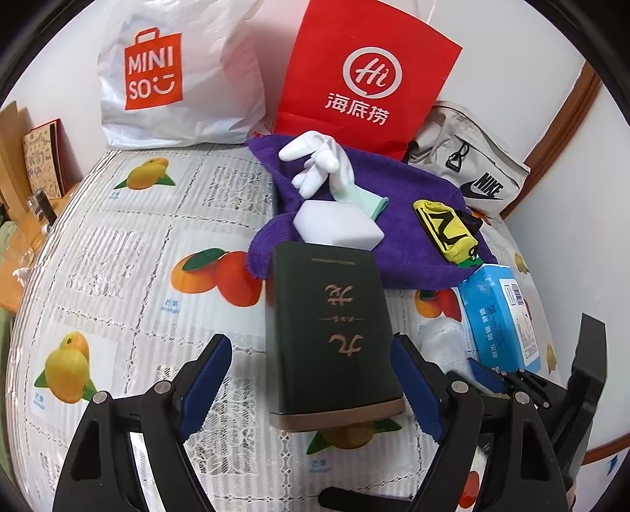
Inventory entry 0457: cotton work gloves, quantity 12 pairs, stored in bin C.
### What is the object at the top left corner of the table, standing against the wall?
It is a white plastic bag with an orange logo on it.

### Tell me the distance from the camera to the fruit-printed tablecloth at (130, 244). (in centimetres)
Approx. 19cm

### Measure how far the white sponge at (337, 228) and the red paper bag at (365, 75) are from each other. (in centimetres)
Approx. 25cm

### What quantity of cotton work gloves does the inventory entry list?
12 pairs

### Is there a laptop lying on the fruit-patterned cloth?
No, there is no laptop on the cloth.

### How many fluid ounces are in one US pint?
There are 16 US fluid ounces in one US pint.

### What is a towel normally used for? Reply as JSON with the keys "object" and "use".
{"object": "towel", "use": "drying or wiping things"}

